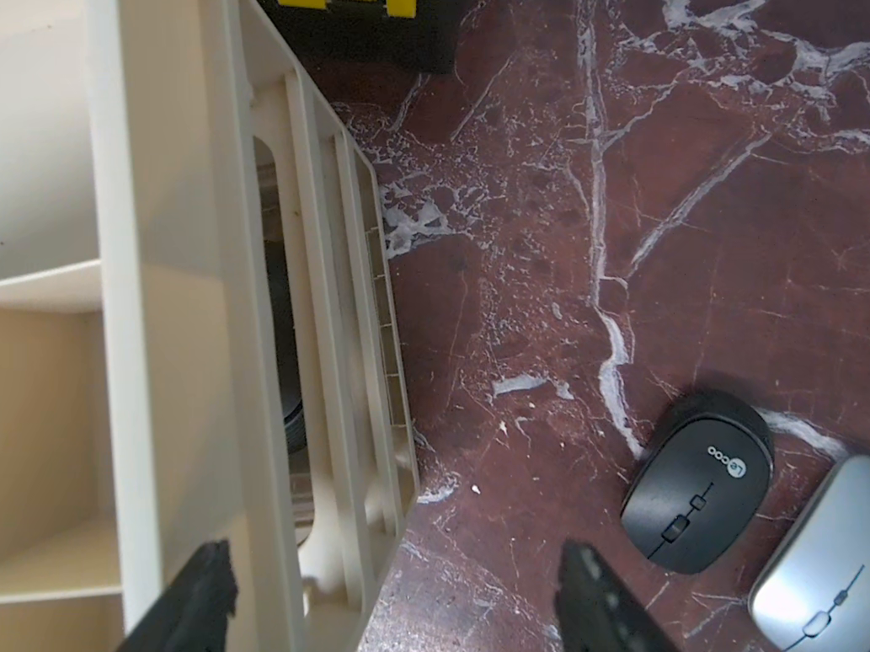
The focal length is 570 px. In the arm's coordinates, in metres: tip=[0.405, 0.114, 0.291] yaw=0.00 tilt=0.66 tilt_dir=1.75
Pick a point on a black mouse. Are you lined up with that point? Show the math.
Black mouse: pixel (699, 489)
Going straight down, the gripper lands at: (451, 419)
Offset right in the image ≈ 0.138 m
Offset up in the image ≈ -0.030 m
Image right, in the arm's axes = (cos(yaw), sin(yaw)) = (cos(0.00), sin(0.00)) = (1.000, 0.000)
Image up, in the arm's axes = (-sin(yaw), cos(yaw)) = (0.000, 1.000)
Move = offset right · image right + offset up · image up = 0.138 · (1.000, 0.000) + (-0.030) · (0.000, 1.000) = (0.138, -0.030) m
New position = tip + move = (0.405, 0.114) + (0.138, -0.030) = (0.543, 0.084) m
Length of the move = √(0.138² + (-0.030)²) = 0.141 m
Lined up (within 0.02 m)? 0.141 ≥ 0.02, so no
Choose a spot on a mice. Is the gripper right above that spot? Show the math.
Mice: pixel (845, 569)
Going straight down, the gripper lands at: (451, 419)
Offset right in the image ≈ 0.211 m
Offset up in the image ≈ -0.066 m
Image right, in the arm's axes = (cos(yaw), sin(yaw)) = (cos(0.00), sin(0.00)) = (1.000, 0.000)
Image up, in the arm's axes = (-sin(yaw), cos(yaw)) = (0.000, 1.000)
Move = offset right · image right + offset up · image up = 0.211 · (1.000, 0.000) + (-0.066) · (0.000, 1.000) = (0.211, -0.066) m
New position = tip + move = (0.405, 0.114) + (0.211, -0.066) = (0.616, 0.048) m
Length of the move = √(0.211² + (-0.066)²) = 0.221 m
Lined up (within 0.02 m)? 0.221 ≥ 0.02, so no
